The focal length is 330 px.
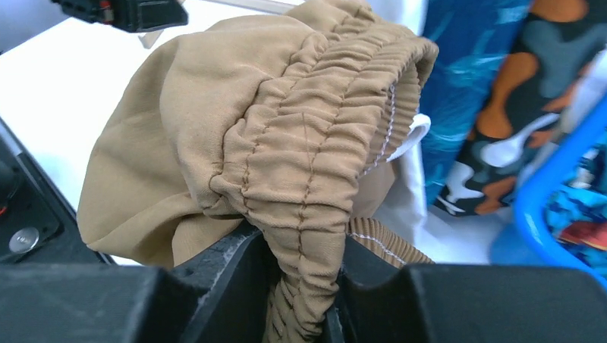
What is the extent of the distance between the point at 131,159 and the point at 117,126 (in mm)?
19

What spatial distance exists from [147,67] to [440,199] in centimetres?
27.5

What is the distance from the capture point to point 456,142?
0.259m

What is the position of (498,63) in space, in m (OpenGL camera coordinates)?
(0.123, 0.068, -0.208)

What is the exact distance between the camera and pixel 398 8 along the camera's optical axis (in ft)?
0.689

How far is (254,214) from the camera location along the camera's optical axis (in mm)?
87

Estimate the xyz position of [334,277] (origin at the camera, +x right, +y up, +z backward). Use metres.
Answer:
(0.007, -0.023, -0.070)

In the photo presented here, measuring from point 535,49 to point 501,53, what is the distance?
0.055ft

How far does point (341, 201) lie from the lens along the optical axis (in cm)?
8.0

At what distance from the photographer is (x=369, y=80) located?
0.093m

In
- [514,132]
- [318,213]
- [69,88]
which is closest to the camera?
[318,213]

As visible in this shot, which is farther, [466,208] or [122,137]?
[466,208]

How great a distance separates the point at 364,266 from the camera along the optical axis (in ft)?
0.262

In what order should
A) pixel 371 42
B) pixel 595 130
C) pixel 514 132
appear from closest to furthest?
pixel 371 42 < pixel 514 132 < pixel 595 130

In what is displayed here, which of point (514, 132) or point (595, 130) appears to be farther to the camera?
point (595, 130)

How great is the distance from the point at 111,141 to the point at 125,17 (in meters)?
0.168

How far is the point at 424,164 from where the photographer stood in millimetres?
283

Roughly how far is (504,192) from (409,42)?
234 millimetres

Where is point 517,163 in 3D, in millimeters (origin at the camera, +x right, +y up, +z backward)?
(169, 7, -260)

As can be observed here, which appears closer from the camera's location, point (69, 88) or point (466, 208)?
point (466, 208)

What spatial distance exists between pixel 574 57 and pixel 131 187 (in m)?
0.257

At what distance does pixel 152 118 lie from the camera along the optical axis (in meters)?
0.165

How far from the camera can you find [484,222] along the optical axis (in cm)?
36.9
